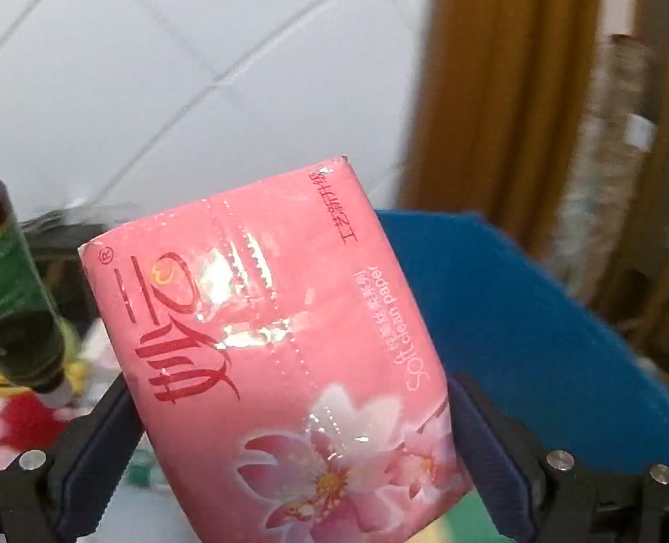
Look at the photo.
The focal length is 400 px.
Operator: From where this photo was taken, how far away is the pink tissue pack near (x=280, y=372) (millimetres)? Format: JSON
Robot: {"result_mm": 91}
